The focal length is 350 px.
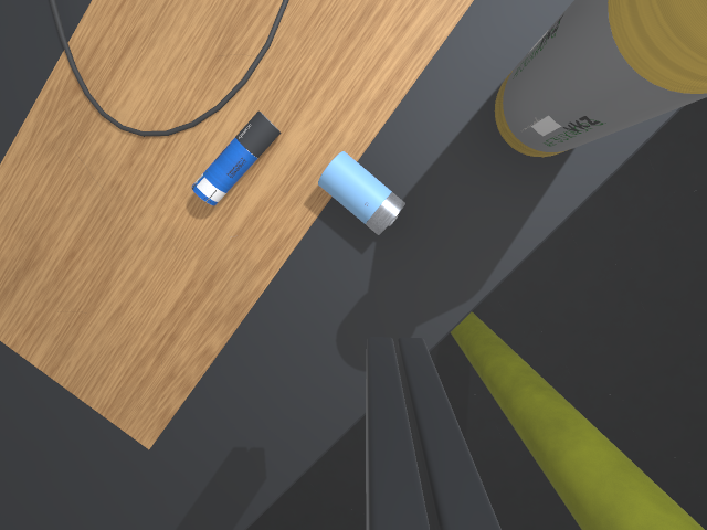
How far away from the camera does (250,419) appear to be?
257mm

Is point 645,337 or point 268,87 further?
point 645,337

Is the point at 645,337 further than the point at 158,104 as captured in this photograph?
Yes

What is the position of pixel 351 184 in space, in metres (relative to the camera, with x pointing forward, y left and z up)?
(0.207, 0.001, 0.047)

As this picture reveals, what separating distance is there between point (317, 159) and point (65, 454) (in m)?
0.295

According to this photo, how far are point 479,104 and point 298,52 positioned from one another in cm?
12.0

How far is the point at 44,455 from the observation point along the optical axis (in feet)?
0.894

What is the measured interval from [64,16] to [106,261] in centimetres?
16.3

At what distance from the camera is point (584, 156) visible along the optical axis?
0.724ft

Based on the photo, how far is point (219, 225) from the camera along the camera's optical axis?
24.1 cm

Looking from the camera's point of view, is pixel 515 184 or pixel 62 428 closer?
pixel 515 184

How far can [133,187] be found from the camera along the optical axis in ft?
0.795

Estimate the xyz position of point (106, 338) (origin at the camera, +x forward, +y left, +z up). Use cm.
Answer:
(25.7, 18.0, -5.4)

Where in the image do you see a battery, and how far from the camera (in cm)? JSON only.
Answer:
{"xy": [235, 159], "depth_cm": 21.8}

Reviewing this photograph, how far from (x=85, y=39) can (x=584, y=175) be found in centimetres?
33.6

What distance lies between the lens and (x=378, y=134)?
0.228 metres

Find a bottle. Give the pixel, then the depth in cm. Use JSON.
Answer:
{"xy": [603, 73], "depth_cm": 12.5}

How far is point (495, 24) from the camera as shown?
0.707 feet

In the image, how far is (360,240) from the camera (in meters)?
0.236
